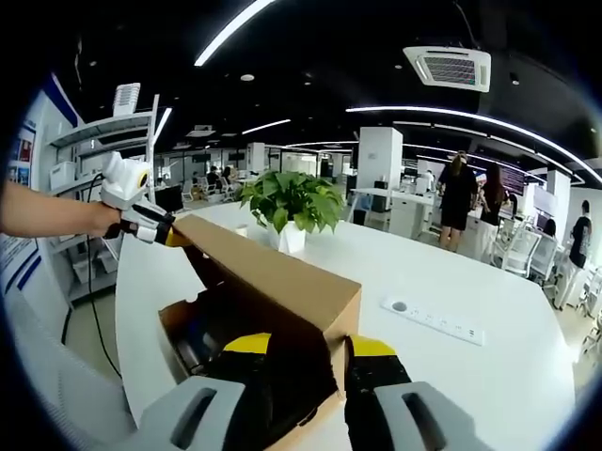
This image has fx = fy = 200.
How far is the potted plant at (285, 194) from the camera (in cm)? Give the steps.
Physical size ~ 24.7 cm
Endpoints: (268, 172), (313, 229)
Size in pixels = sqrt((313 - 268)**2 + (229 - 172)**2) = 73 px
Depth = focal length * physical size / size in pixels = 200 * 24.7 / 73 = 67.7 cm
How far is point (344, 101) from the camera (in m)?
3.409
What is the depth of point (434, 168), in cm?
537.1
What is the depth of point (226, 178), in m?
5.105
